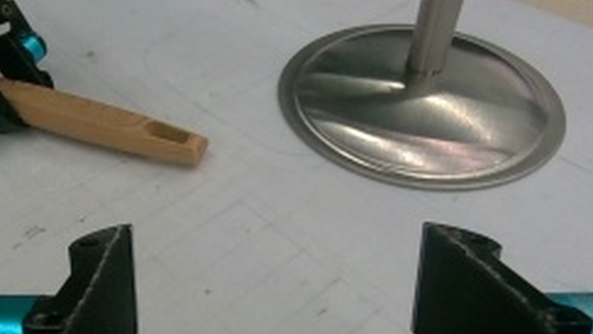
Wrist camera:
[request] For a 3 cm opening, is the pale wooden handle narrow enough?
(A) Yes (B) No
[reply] A
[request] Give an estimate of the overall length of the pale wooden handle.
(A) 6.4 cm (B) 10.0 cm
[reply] B
